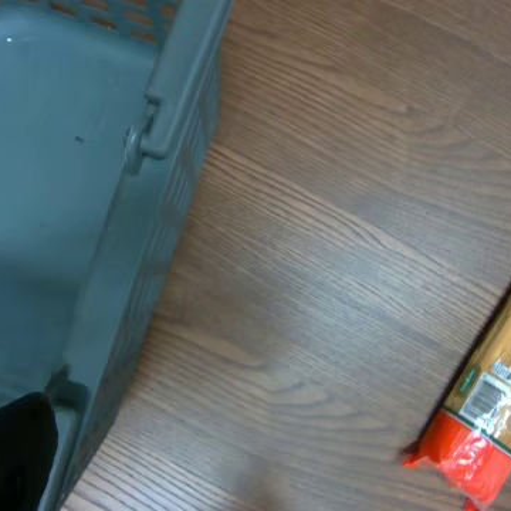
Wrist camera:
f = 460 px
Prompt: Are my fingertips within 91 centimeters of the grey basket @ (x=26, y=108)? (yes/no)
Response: yes

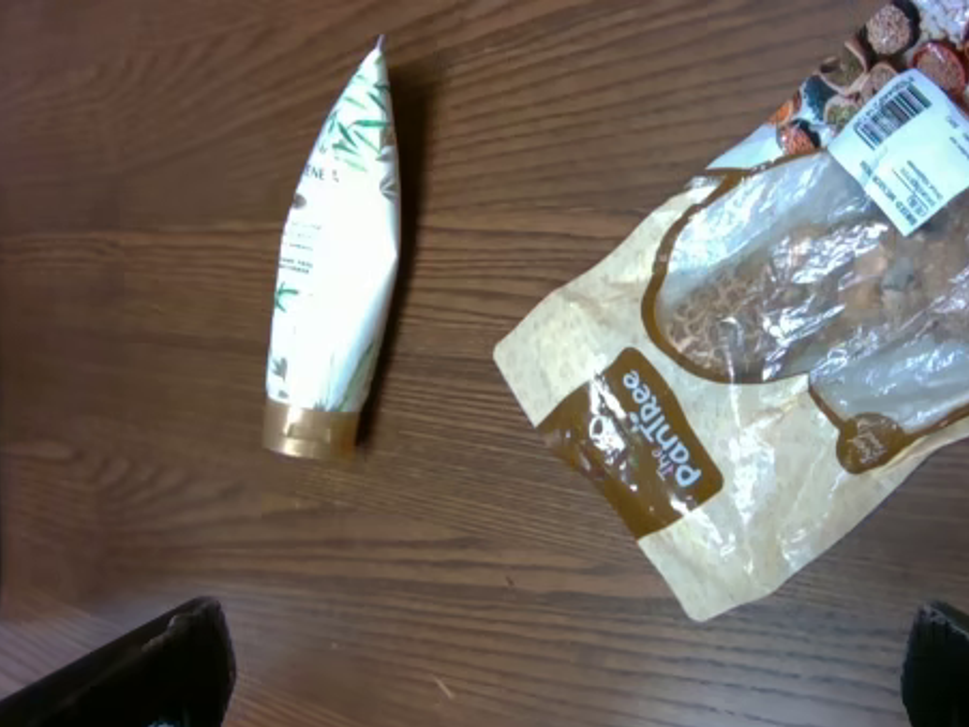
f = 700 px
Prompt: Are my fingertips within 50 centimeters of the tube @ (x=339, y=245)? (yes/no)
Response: yes

